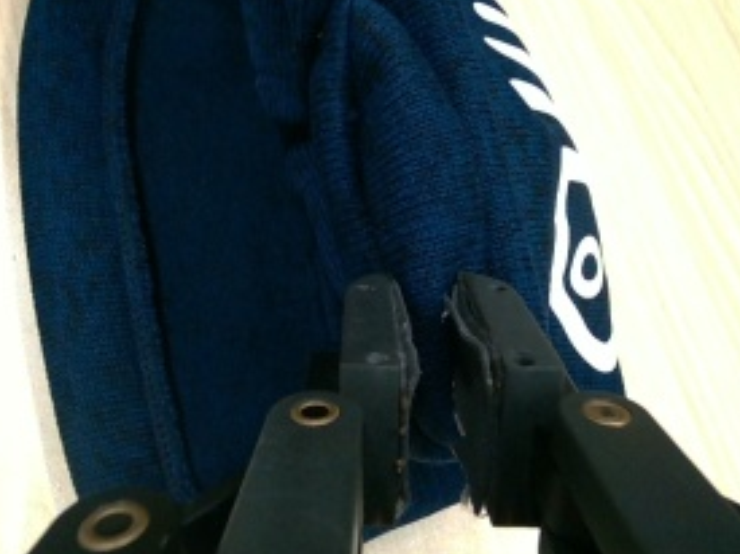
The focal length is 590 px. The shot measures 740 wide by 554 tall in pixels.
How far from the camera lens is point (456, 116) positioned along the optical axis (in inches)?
5.19

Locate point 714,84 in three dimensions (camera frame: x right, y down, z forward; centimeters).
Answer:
(17.5, -9.8, 29.6)

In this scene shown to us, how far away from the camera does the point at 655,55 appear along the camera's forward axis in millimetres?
289

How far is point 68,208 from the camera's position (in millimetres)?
180

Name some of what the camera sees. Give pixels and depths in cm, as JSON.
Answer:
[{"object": "beanie", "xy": [208, 176], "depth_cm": 19.2}]

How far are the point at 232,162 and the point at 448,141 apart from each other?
9.2 cm

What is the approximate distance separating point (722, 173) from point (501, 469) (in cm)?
26.0

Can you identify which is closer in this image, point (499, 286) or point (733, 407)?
point (499, 286)

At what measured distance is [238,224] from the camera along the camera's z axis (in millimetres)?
189

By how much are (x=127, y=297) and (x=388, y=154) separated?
0.098 metres

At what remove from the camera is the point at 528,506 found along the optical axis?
8.1cm

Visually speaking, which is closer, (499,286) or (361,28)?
(499,286)

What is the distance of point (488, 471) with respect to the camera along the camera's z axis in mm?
81

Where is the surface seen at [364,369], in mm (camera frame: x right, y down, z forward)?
(-1, 13, 79)

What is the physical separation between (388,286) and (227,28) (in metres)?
0.139

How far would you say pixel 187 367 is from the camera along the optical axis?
0.177 metres

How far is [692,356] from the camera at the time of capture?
24.1cm

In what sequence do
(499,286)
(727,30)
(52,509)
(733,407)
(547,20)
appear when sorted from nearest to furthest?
(499,286) < (52,509) < (733,407) < (547,20) < (727,30)
